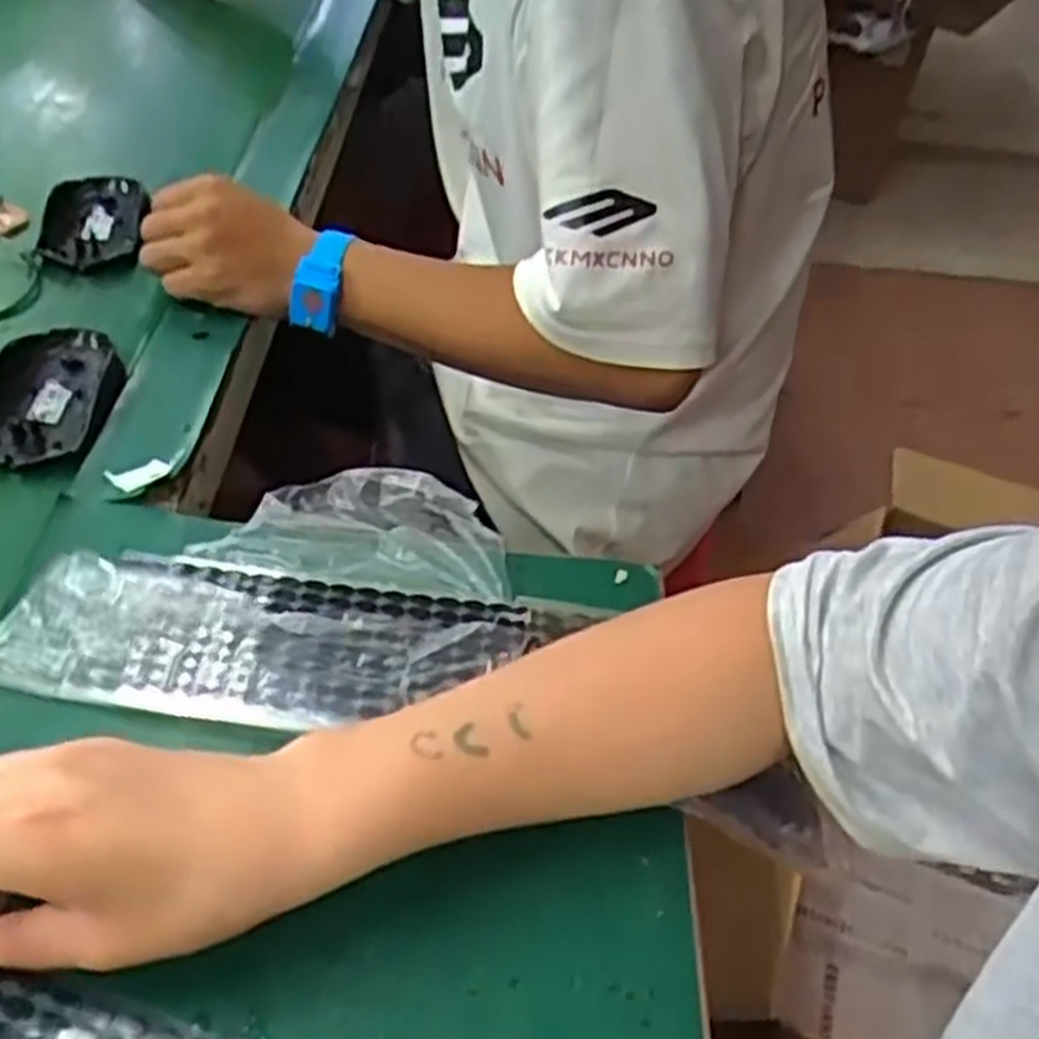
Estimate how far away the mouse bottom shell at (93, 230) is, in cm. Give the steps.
Edges: (42, 214), (148, 214)
Real span: about 7.3 cm
Span in the image = 148 - 42 = 106 px
Focal length: about 980 px
Depth = focal length * real span / span in the image = 980 * 7.3 / 106 = 67.5 cm
